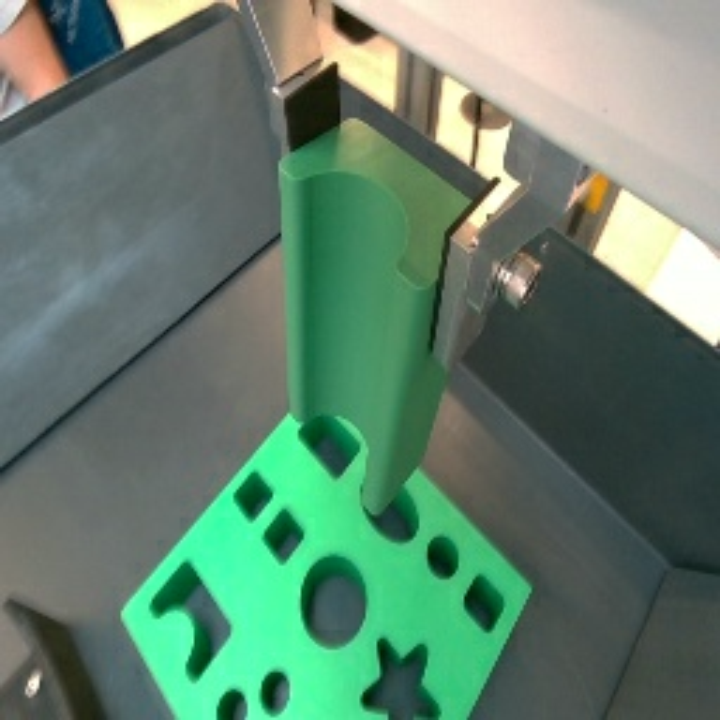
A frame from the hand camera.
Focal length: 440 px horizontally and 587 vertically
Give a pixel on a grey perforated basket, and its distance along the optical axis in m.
Not found.
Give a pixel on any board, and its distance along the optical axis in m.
(268, 606), 0.344 m
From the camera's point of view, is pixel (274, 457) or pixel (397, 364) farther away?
pixel (274, 457)
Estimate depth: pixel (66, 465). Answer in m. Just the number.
0.452
